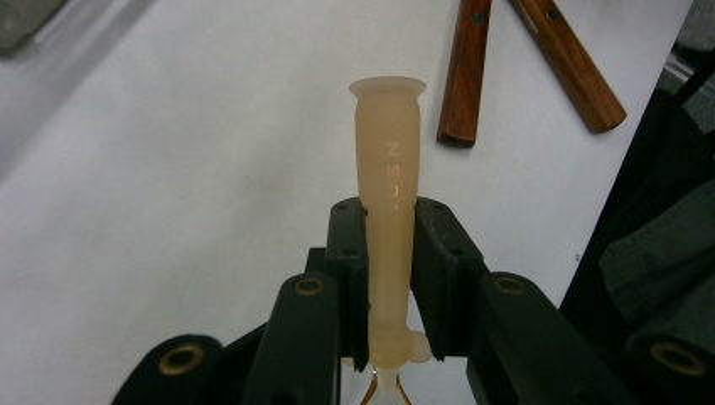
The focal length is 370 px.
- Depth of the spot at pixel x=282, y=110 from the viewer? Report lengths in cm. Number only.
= 15.7
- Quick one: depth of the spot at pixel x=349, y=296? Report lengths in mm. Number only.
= 74
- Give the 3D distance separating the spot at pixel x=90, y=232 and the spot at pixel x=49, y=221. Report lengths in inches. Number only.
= 0.6
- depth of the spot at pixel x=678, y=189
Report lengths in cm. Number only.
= 24.5
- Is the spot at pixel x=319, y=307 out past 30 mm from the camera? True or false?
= true
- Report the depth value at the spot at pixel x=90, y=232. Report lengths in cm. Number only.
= 13.7
